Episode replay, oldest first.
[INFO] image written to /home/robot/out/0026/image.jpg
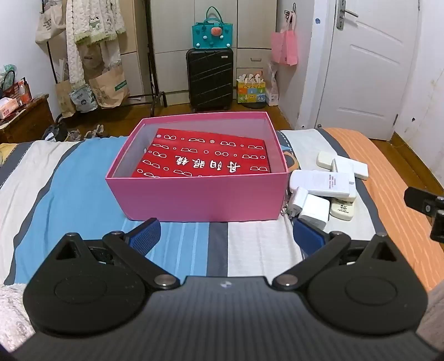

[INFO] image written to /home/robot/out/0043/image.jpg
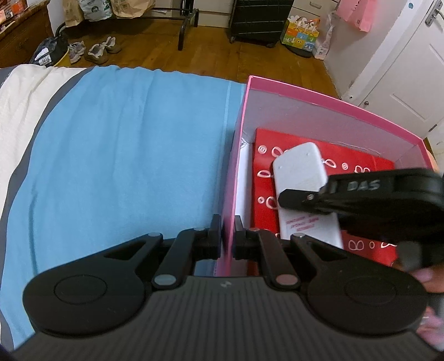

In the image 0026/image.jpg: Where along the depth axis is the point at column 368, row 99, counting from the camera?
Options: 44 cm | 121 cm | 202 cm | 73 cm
121 cm

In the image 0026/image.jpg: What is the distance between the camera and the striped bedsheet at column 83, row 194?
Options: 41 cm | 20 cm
41 cm

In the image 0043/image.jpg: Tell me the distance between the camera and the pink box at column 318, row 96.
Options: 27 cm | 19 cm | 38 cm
19 cm

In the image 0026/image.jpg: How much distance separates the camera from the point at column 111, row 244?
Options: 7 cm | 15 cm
7 cm

